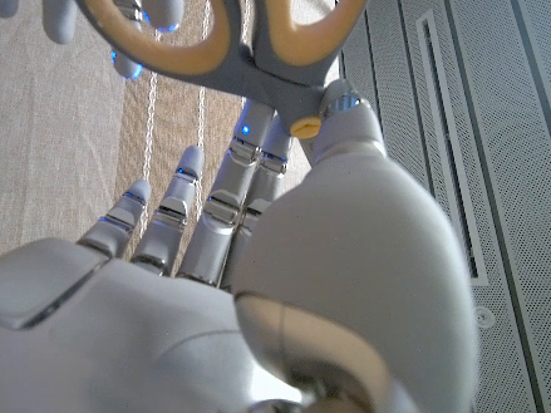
**Question:** Judge whether the spot at (536, 209) lies more than 30 inches away from the camera.
**Answer:** Yes.

**Question:** Check if the spot at (518, 104) is closer to camera than the spot at (230, 82).
**Answer:** No.

**Question:** Compute the depth of the spot at (108, 237) in camera coordinates. A rough figure will do.
**Answer:** ~4 inches.

**Question:** distance from camera to the spot at (170, 368)? A rough figure will do.
**Answer:** ~2 inches.

**Question:** Which sits closer to the camera, the spot at (478, 23) or the spot at (67, 5), in this frame?
**Answer:** The spot at (67, 5).

**Question:** Calculate the distance from the spot at (230, 82) to the spot at (67, 5). A rough figure will do.
**Answer:** ~4 inches.

